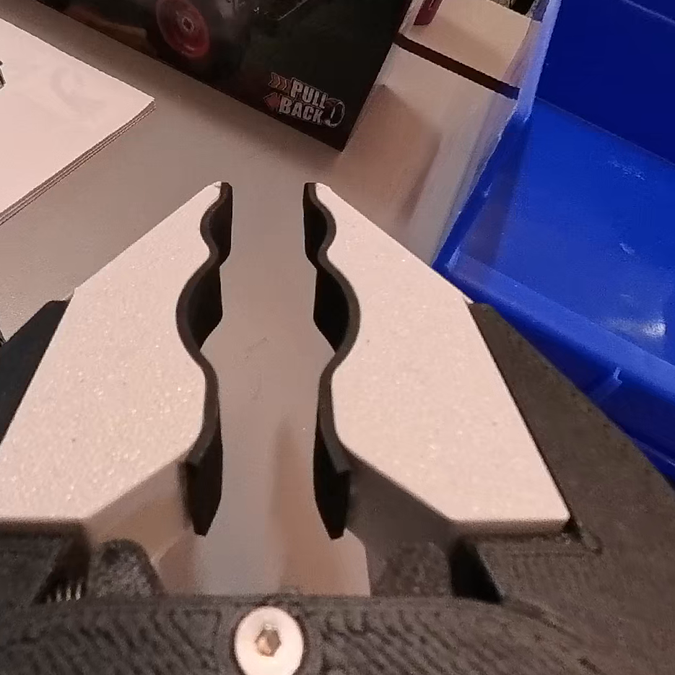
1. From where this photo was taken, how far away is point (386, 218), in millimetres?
276 millimetres
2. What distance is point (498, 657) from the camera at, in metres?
0.056 metres
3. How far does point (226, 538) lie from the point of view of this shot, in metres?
0.171 metres
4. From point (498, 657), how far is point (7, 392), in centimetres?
6.3 centimetres
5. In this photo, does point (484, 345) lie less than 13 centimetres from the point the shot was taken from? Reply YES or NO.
YES
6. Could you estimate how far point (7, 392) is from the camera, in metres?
0.075 metres
